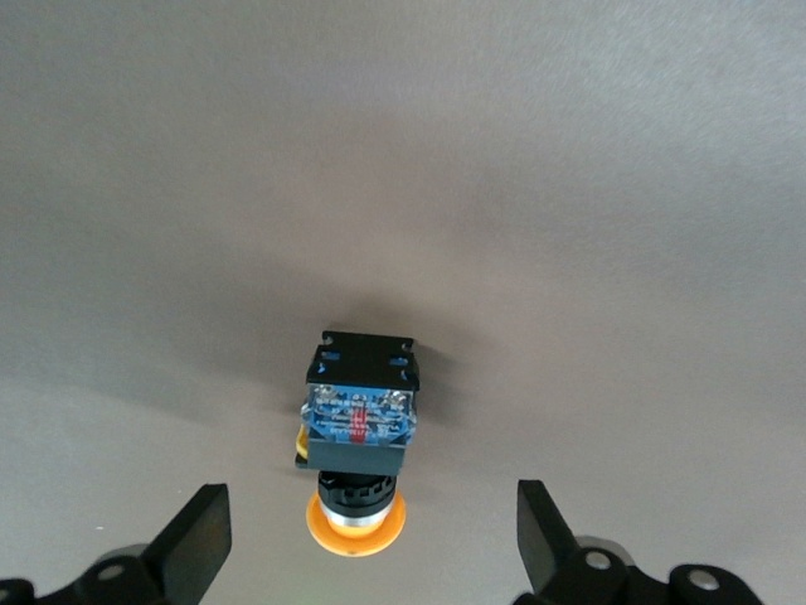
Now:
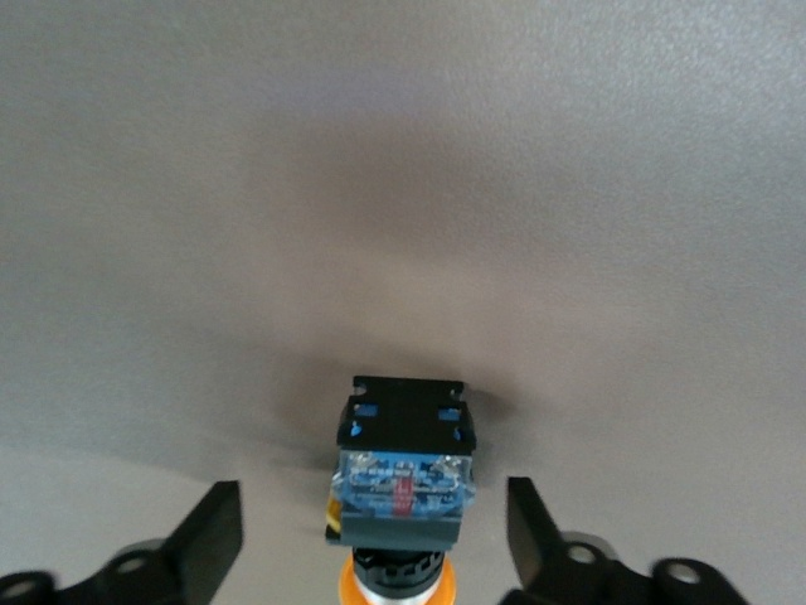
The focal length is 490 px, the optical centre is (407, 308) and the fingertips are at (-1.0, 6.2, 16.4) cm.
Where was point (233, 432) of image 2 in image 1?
[220, 377]
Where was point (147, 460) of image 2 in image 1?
[145, 400]
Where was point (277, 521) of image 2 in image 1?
[256, 460]
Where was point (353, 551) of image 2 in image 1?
[318, 477]
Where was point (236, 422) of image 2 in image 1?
[222, 368]
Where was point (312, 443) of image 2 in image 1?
[287, 389]
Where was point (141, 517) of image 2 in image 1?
[138, 452]
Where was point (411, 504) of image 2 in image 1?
[365, 432]
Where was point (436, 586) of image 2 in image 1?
[388, 510]
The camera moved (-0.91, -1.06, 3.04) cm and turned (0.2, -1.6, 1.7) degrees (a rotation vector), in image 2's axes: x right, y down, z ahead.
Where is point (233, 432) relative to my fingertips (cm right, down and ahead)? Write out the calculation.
In image 1: (220, 377)
Lens distortion: small
With the camera's turn undone = (220, 377) rotated by (-0.2, 1.6, -1.7) degrees = (238, 383)
Shift in y = 383 - 432 = -49 px
Pixels from centre = 383 - 308 = 75 px
Depth = (focal length * move down - pixels from centre * move ahead) / shift = (490 * (-1.06) - 75 * 3.04) / (-49) = (-519.4 - 228) / (-49) = -747.4 / (-49) = 15.3 cm
Right of the camera = (x - centre x) * depth / focal length = (233 - 407) * 15.3 / 490 = -5.4 cm
Down from the camera = (y - centre y) * depth / focal length = (432 - 308) * 15.3 / 490 = 3.9 cm
From the fingertips = (right, down, depth) - fingertips = (-5.4, 3.9, 15.3) - (-1.0, 6.2, 16.4) = (-4.4, -2.3, -1.1) cm
Would the fingertips close on that exact spot? no
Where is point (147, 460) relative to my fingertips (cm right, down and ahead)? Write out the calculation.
In image 1: (145, 400)
Lens distortion: small
With the camera's turn undone = (145, 400) rotated by (-0.2, 1.6, -1.7) degrees = (165, 408)
Shift in y = 408 - 460 = -52 px
Pixels from centre = 408 - 308 = 100 px
Depth = (focal length * move down - pixels from centre * move ahead) / shift = (490 * (-1.06) - 100 * 3.04) / (-52) = (-519.4 - 304) / (-52) = -823.4 / (-52) = 15.8 cm
Right of the camera = (x - centre x) * depth / focal length = (147 - 407) * 15.8 / 490 = -8.4 cm
Down from the camera = (y - centre y) * depth / focal length = (460 - 308) * 15.8 / 490 = 4.9 cm
From the fingertips = (right, down, depth) - fingertips = (-8.4, 4.9, 15.8) - (-1.0, 6.2, 16.4) = (-7.4, -1.3, -0.6) cm
Would the fingertips close on that exact spot? no
